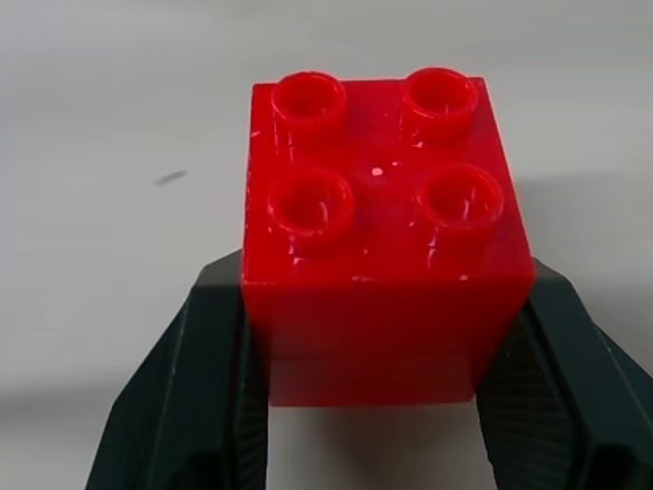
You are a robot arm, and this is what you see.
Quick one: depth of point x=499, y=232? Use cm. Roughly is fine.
7 centimeters
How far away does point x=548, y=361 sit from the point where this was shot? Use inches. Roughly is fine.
3 inches
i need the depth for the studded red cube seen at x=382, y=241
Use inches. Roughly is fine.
3 inches
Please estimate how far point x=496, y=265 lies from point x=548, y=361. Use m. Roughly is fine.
0.01 meters
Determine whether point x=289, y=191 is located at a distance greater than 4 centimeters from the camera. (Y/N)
Y
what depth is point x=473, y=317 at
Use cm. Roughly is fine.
7 centimeters
